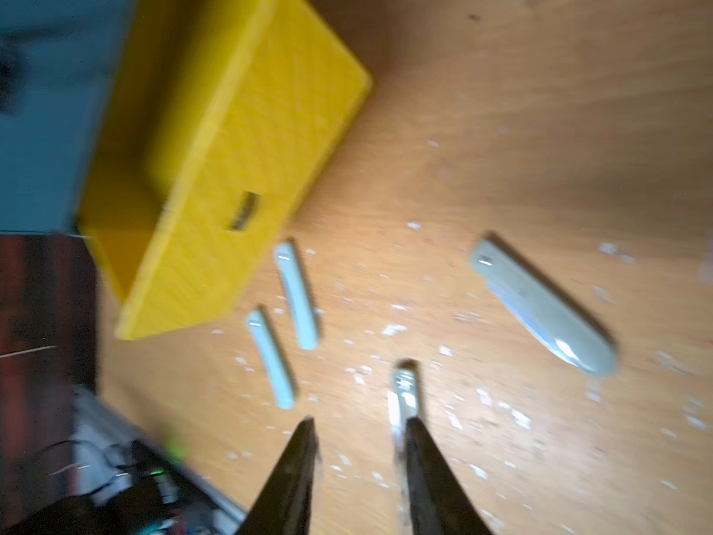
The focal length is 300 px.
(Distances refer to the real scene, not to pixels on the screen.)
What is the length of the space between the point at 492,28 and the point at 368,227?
0.151 m

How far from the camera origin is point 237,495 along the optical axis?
351 millimetres

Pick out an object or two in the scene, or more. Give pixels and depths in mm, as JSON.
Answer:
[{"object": "grey-green fruit knife", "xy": [543, 310], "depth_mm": 186}]

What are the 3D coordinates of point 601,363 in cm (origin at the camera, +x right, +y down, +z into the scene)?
(13.8, 5.0, 17.2)

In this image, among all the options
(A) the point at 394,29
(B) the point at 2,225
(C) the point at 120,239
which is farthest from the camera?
(A) the point at 394,29

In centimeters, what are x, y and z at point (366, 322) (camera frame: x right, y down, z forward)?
(0.9, 4.3, 25.6)

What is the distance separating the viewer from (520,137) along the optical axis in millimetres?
196

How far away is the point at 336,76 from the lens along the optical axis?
5.67 inches

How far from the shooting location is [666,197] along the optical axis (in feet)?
0.536

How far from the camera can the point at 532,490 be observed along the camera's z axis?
0.200 meters

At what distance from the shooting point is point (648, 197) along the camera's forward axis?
6.58 inches

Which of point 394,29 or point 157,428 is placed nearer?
point 394,29

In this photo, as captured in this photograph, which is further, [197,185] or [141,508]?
[141,508]

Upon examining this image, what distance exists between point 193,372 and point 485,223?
1.266ft

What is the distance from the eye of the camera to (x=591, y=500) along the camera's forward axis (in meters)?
0.185

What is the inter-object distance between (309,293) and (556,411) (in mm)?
204

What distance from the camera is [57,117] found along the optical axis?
0.149 metres

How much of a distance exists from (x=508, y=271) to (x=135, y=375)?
54.7 cm
